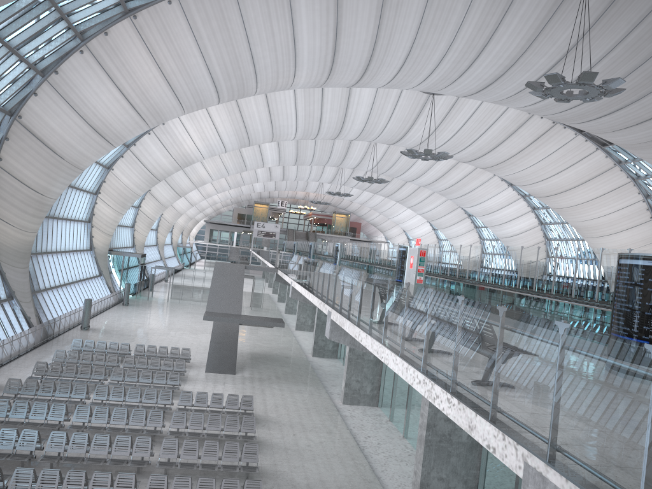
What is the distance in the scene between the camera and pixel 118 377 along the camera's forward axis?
22.5 metres

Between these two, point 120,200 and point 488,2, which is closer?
point 488,2

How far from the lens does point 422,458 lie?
14238 millimetres

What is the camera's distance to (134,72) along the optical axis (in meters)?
25.9

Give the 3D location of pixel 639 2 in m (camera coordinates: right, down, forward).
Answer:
(14.30, -11.02, 25.75)

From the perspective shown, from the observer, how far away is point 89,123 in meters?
27.2

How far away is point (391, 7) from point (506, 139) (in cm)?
2491

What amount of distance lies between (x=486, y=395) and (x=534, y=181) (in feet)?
166

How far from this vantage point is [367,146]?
209ft

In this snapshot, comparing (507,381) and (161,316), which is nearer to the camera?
(507,381)

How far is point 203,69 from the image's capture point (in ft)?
89.7

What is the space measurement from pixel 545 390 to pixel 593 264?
10782 millimetres

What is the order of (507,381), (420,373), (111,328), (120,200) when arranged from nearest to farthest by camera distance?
(507,381)
(420,373)
(111,328)
(120,200)

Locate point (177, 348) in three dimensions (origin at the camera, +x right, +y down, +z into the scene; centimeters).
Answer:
(-717, 504, 2735)

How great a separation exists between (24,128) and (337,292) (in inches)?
767

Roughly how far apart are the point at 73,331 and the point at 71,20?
18.3 meters

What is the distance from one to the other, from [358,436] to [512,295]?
8.60 m

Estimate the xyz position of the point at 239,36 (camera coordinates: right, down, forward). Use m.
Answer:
(-3.99, -9.61, 26.10)

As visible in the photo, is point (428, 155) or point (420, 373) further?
point (428, 155)

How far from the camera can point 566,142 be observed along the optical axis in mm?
46560

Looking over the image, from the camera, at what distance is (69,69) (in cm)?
2440

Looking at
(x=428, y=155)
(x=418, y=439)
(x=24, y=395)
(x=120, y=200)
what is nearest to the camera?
(x=418, y=439)

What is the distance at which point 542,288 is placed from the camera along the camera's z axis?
16096 mm
